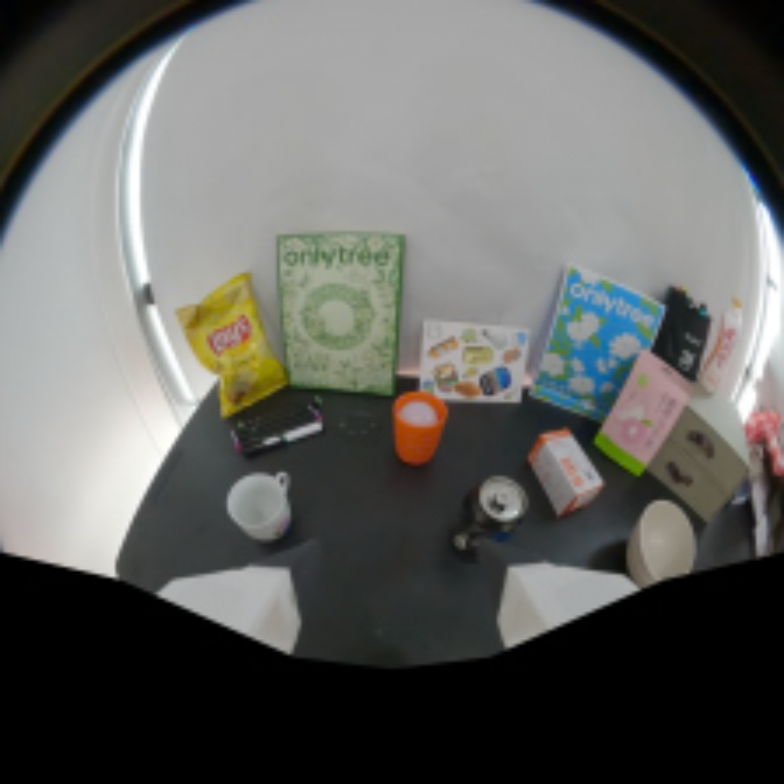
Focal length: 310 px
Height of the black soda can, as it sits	111mm
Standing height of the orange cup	84mm
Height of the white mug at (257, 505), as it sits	69mm
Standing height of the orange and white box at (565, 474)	61mm
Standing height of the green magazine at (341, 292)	280mm
